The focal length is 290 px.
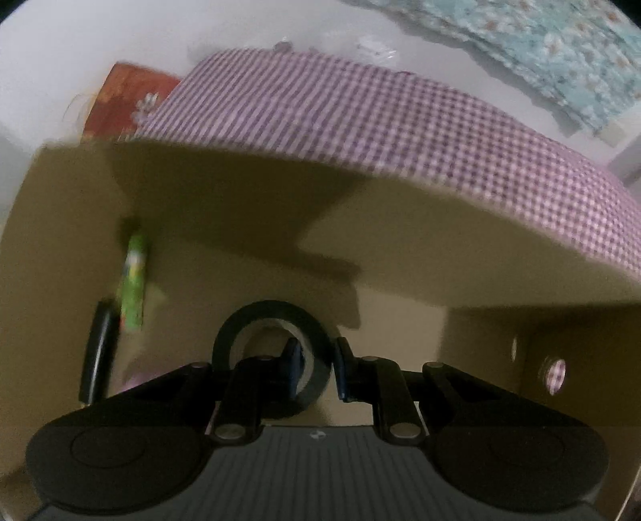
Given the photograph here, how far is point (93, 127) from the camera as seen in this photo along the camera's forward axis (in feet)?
1.368

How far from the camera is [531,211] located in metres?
0.184

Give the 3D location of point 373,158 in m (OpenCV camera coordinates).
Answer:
(0.039, -0.081, 0.198)

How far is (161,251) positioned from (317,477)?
0.193 m

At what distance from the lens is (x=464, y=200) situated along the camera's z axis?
7.2 cm

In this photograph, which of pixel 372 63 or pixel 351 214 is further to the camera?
pixel 372 63

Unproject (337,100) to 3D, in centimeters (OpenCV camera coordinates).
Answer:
(1.6, -14.2, 21.6)

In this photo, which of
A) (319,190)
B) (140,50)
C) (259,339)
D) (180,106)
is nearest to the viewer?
(319,190)

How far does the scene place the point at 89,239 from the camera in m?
0.137

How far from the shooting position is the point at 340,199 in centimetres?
9.4

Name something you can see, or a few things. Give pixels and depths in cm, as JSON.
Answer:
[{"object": "black cylinder", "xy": [98, 353], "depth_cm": 15.1}, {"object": "black tape roll", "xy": [273, 313], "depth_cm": 14.5}, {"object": "green tube", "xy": [134, 281], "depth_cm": 17.0}]

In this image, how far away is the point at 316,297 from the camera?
7.09 inches

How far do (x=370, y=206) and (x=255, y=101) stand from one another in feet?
0.631

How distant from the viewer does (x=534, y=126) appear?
0.568 meters

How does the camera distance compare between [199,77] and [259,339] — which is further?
[199,77]

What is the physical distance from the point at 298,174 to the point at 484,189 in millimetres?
165

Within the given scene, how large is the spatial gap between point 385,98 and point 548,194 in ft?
0.518

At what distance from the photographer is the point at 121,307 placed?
169 mm
